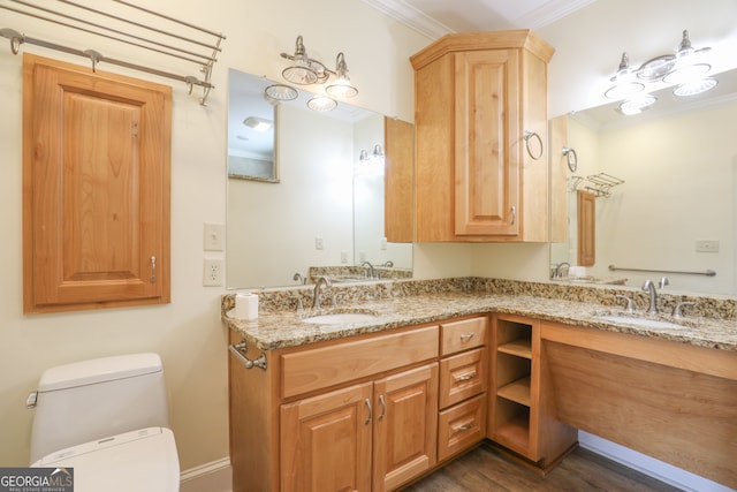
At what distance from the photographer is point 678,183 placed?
1761mm

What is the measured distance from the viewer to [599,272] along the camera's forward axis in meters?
2.01

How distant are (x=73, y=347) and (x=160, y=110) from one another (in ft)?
3.21

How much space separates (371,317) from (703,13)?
2.20 metres

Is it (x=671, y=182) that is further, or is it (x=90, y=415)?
(x=671, y=182)

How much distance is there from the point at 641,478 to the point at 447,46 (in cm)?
257

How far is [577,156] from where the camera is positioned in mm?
2086

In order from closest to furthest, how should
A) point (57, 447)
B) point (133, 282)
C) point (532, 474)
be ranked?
point (57, 447) < point (133, 282) < point (532, 474)

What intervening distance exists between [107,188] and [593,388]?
2323 mm

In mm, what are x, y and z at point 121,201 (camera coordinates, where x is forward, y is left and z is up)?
(1342, 971, 177)

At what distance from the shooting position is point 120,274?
1.35 metres

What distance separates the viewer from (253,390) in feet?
4.34

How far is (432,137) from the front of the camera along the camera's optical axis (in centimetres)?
217

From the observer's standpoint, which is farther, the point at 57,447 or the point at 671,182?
the point at 671,182

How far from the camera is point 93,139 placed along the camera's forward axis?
50.7 inches

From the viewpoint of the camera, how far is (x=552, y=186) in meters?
2.17

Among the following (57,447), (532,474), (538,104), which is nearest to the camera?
(57,447)

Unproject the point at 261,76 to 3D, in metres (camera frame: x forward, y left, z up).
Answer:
(1.67, 0.52, 0.83)

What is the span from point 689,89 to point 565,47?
0.73 meters

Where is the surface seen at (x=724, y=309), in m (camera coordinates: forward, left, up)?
(1.59, -1.66, -0.29)

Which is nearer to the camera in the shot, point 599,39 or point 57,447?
point 57,447

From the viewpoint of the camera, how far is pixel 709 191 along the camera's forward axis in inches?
65.8

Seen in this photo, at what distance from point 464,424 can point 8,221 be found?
6.98ft
